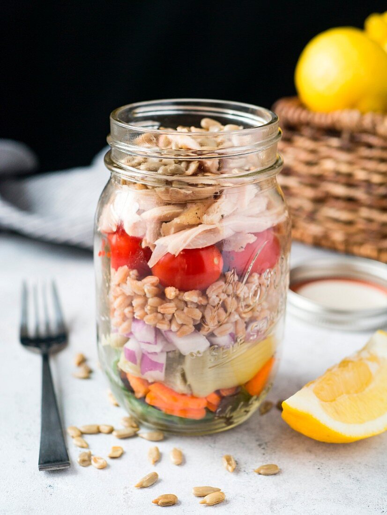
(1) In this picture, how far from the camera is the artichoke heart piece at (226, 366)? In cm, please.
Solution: 36.4 centimetres
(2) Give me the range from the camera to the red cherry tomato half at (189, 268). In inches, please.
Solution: 13.7 inches
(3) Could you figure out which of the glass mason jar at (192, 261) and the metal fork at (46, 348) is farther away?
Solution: the metal fork
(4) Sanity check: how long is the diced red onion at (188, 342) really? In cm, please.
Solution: 1.8 centimetres
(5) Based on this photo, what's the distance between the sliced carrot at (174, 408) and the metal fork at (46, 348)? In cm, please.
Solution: 10.3 centimetres
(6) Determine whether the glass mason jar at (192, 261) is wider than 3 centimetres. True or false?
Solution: true
